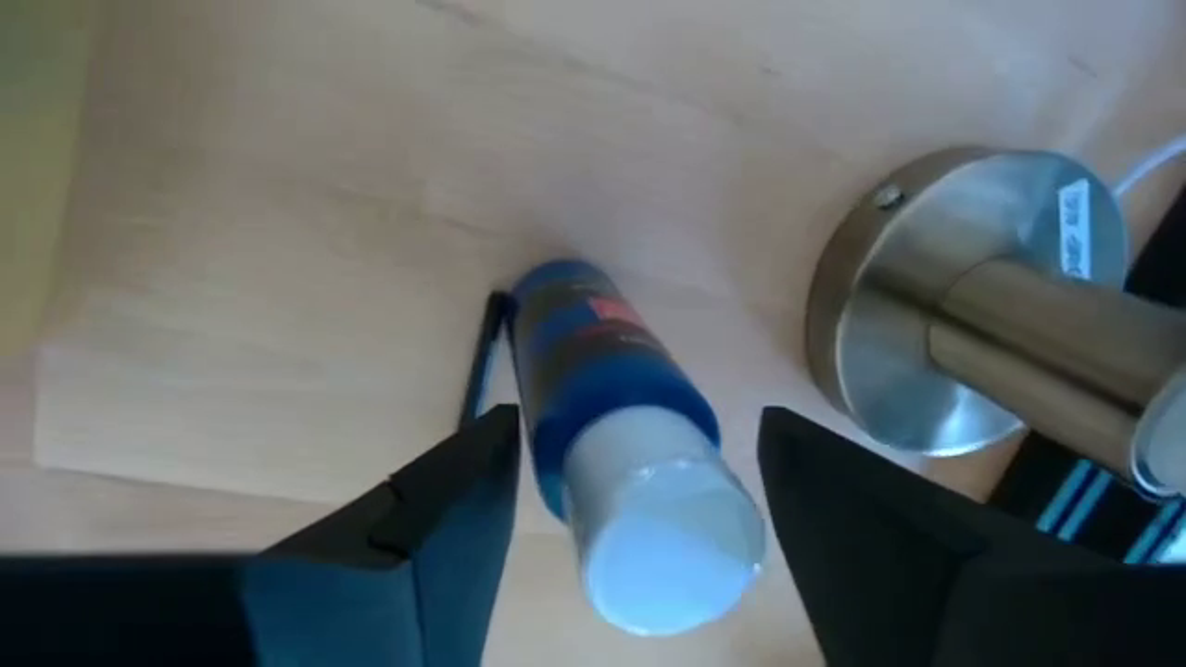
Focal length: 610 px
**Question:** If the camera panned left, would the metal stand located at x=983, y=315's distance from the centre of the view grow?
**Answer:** Yes.

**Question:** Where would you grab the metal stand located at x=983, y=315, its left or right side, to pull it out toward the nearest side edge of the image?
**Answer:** Right.

